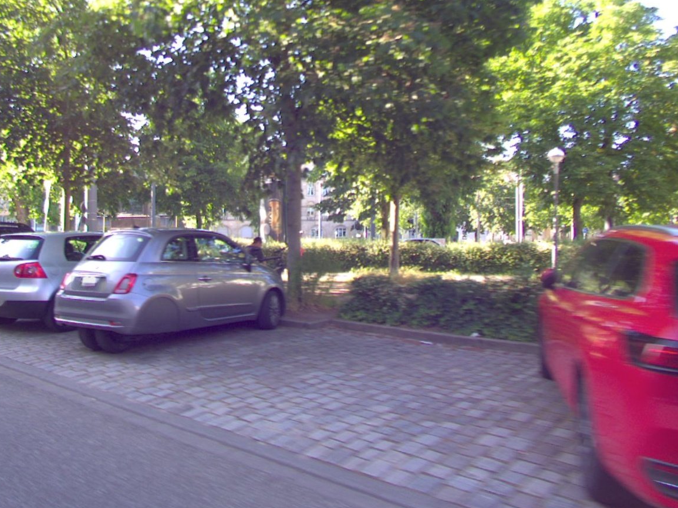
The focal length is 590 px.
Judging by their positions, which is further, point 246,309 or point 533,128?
point 533,128

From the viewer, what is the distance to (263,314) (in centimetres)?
840

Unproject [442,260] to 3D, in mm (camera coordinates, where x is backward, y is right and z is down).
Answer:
(-21077, 3530, 211)

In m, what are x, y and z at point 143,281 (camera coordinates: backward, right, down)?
(-6.58, -2.27, 0.32)

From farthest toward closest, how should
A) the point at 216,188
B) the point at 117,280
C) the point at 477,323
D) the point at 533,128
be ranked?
the point at 216,188
the point at 533,128
the point at 477,323
the point at 117,280

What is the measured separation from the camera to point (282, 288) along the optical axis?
8883mm

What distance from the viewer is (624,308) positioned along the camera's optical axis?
314 cm

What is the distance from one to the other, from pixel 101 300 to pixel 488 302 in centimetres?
510

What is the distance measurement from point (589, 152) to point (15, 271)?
22.0 metres

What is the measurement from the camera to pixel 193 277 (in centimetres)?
718

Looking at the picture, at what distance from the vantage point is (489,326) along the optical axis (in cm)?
807

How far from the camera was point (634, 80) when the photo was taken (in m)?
24.3

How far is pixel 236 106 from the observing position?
12.2 metres

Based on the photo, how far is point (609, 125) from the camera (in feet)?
80.4

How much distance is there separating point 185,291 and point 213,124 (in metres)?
6.16

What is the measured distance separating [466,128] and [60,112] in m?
9.09

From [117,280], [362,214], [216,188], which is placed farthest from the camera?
[216,188]

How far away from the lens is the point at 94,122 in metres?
11.7

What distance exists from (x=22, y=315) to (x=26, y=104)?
6.10 m

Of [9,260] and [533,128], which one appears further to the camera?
[533,128]

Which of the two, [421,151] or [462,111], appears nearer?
[462,111]

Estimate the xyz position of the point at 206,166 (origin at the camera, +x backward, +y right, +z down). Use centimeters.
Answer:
(-4386, -1018, -648)

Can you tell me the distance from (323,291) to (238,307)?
8.17 feet
